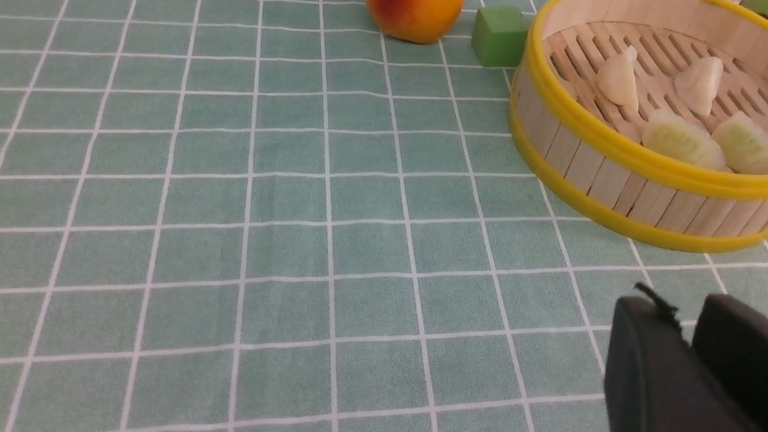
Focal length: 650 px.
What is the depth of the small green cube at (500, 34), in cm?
50.9
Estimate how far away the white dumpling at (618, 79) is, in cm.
43.9
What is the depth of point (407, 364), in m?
0.334
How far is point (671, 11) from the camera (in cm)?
53.1
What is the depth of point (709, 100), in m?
0.470
